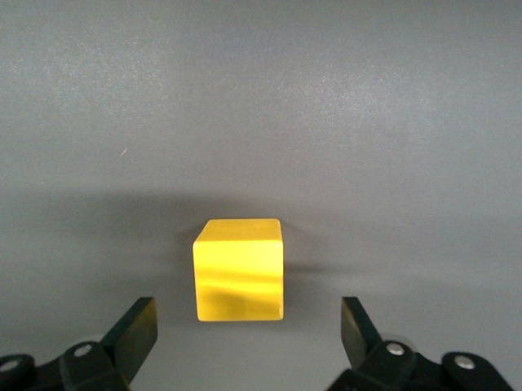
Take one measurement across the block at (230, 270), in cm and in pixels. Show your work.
Real span ≈ 4.9 cm
Endpoints: (193, 271), (283, 269)
Apparent span = √((283 - 193)² + (271 - 269)²) = 90 px
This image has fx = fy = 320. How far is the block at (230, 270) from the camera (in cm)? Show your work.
Depth = focal length · real span / apparent span = 320 · 4.9 / 90 = 17.4 cm
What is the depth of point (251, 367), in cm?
24.1
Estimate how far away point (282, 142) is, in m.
0.214
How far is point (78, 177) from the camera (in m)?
0.216
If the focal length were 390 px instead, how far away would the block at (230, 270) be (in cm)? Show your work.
Depth = focal length · real span / apparent span = 390 · 4.9 / 90 = 21.2 cm
